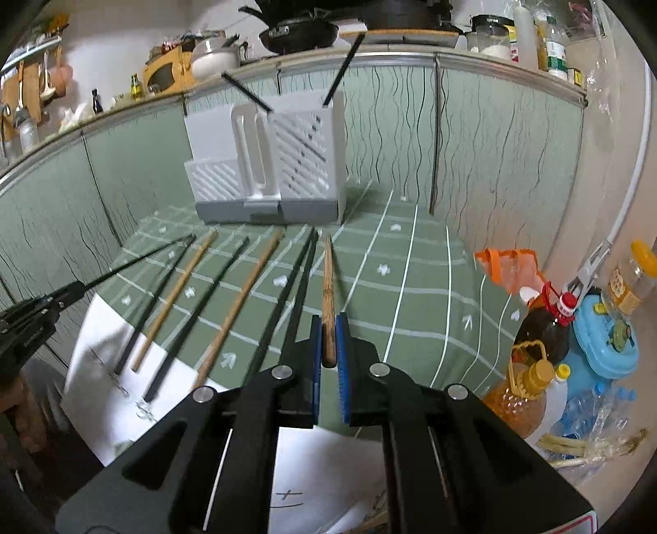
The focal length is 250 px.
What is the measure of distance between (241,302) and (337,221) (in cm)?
17.5

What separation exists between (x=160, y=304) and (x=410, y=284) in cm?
28.0

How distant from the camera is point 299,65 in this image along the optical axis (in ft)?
1.816

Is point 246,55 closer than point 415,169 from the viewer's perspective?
No

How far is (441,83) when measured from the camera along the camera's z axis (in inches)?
17.80

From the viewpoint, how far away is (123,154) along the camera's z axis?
1.915 feet

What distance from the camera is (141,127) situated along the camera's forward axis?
24.08 inches

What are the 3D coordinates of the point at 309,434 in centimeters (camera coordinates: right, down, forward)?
(-1.1, 11.5, 14.1)

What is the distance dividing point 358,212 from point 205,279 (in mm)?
240

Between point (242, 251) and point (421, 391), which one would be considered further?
point (242, 251)

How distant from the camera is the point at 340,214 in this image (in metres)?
0.345

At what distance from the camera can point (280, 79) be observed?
0.596 meters

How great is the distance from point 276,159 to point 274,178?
3.0 cm

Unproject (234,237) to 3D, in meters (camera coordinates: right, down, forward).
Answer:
(-0.132, -0.037, 0.347)

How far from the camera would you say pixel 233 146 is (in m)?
0.309

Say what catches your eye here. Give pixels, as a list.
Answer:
- blue container (604, 341)
- wooden chopstick (327, 284)

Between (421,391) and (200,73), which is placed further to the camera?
(200,73)

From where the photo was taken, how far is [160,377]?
0.172 meters
